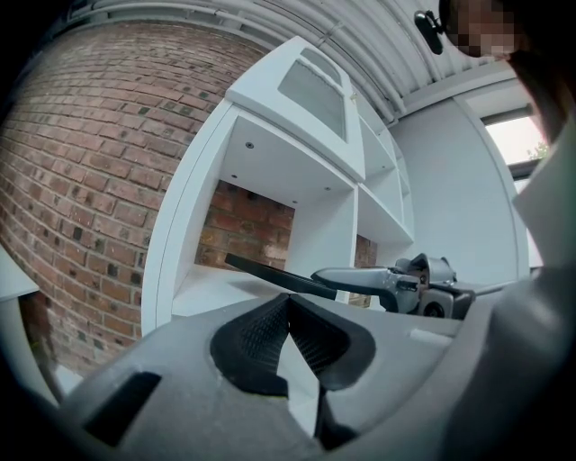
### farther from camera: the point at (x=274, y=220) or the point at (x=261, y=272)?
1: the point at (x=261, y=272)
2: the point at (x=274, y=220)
2

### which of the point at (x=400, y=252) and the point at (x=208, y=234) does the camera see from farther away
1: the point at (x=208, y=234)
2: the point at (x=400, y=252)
2

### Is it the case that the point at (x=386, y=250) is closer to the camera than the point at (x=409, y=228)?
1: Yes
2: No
2

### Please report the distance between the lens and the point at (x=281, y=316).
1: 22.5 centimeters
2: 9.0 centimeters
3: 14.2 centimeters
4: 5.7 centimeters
2

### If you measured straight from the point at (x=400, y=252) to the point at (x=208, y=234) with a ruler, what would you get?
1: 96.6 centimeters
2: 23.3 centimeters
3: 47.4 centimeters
1

